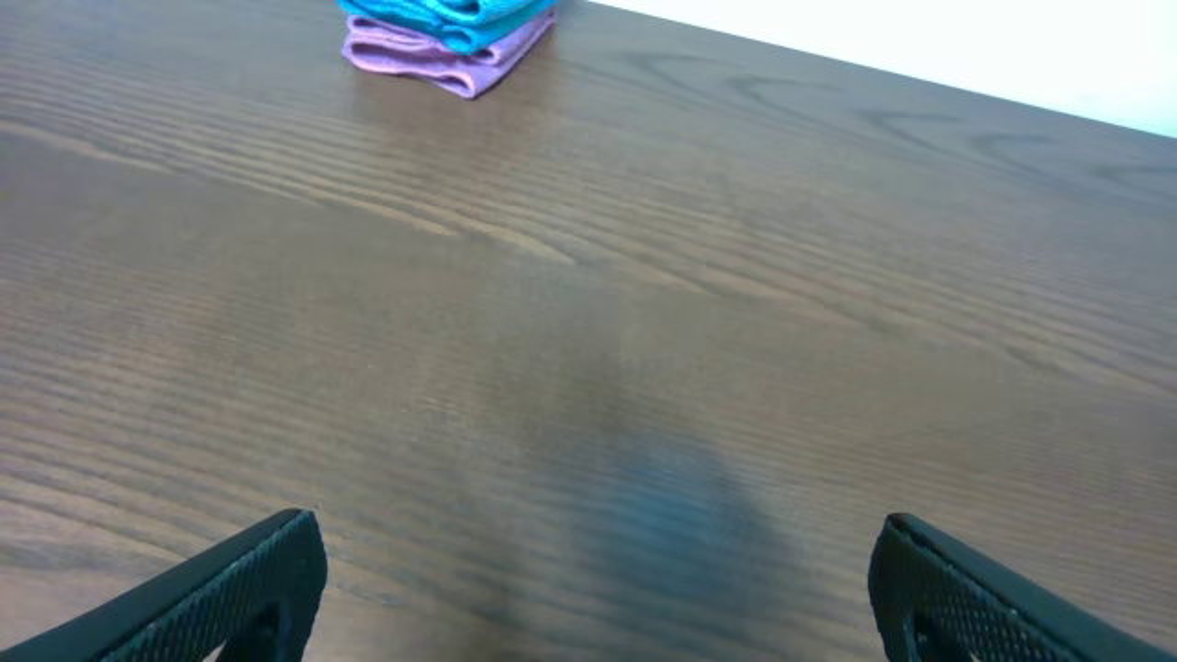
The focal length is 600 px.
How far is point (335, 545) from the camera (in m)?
0.208
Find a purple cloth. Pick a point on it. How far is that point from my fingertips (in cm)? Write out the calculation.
Where the fingertips would meet: at (587, 543), depth ≈ 9.5 cm
Purple cloth: at (387, 48), depth ≈ 40.6 cm
Forward = object depth − fingertip depth = 40.6 − 9.5 = 31.1 cm
Right of the fingertips ≈ -14.0 cm
Down from the fingertips ≈ -22.7 cm
Straight-line distance = √(forward² + right² + down²) = √(31.1² + (-14.0)² + (-22.7)²) = 41.0 cm
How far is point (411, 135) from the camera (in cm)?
37.2
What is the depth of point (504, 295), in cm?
29.7
